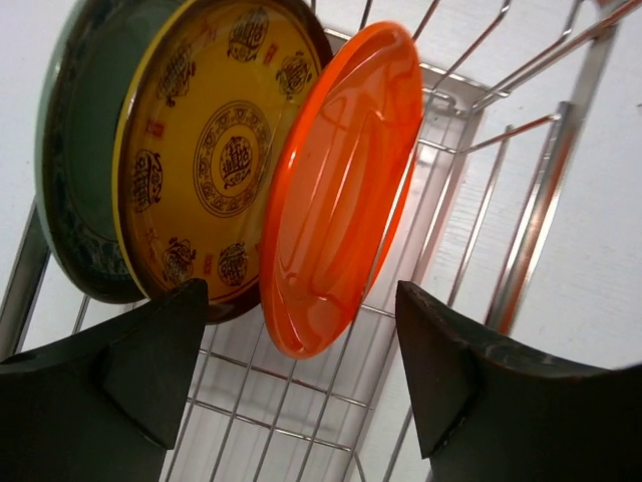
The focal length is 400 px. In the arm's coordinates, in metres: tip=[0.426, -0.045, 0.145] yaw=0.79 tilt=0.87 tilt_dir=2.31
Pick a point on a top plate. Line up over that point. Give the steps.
Top plate: at (226, 75)
Going straight down, the gripper lands at: (298, 278)
Error right in the image ~ -0.030 m
Error up in the image ~ 0.087 m
Image right, in the arm's axes = (cos(yaw), sin(yaw)) = (cos(0.79), sin(0.79)) = (0.704, 0.710)
Image up, in the arm's axes = (-sin(yaw), cos(yaw)) = (-0.710, 0.704)
Move = error right * image right + error up * image up = -0.030 * (0.704, 0.710) + 0.087 * (-0.710, 0.704) = (-0.083, 0.040) m
Goal = tip + move = (0.426, -0.045) + (-0.083, 0.040) = (0.343, -0.005) m
Length of the move = sqrt((-0.083)**2 + 0.040**2) = 0.092 m
Already lined up (within 0.02 m)? 0.092 >= 0.02, so no
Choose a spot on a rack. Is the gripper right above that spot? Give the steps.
Rack: at (259, 406)
Going straight down, the gripper lands at: (298, 278)
Error right in the image ~ -0.027 m
Error up in the image ~ -0.099 m
Image right, in the arm's axes = (cos(yaw), sin(yaw)) = (cos(0.79), sin(0.79)) = (0.704, 0.710)
Image up, in the arm's axes = (-sin(yaw), cos(yaw)) = (-0.710, 0.704)
Move = error right * image right + error up * image up = -0.027 * (0.704, 0.710) + (-0.099) * (-0.710, 0.704) = (0.051, -0.089) m
Goal = tip + move = (0.426, -0.045) + (0.051, -0.089) = (0.477, -0.134) m
Length of the move = sqrt(0.051**2 + (-0.089)**2) = 0.103 m
Lined up (within 0.02 m)? 0.103 >= 0.02, so no
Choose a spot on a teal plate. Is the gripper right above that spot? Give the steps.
Teal plate: at (105, 37)
Going straight down, the gripper lands at: (298, 278)
Error right in the image ~ -0.058 m
Error up in the image ~ 0.079 m
Image right, in the arm's axes = (cos(yaw), sin(yaw)) = (cos(0.79), sin(0.79)) = (0.704, 0.710)
Image up, in the arm's axes = (-sin(yaw), cos(yaw)) = (-0.710, 0.704)
Move = error right * image right + error up * image up = -0.058 * (0.704, 0.710) + 0.079 * (-0.710, 0.704) = (-0.097, 0.014) m
Goal = tip + move = (0.426, -0.045) + (-0.097, 0.014) = (0.329, -0.031) m
Length of the move = sqrt((-0.097)**2 + 0.014**2) = 0.098 m
Lined up (within 0.02 m)? 0.098 >= 0.02, so no
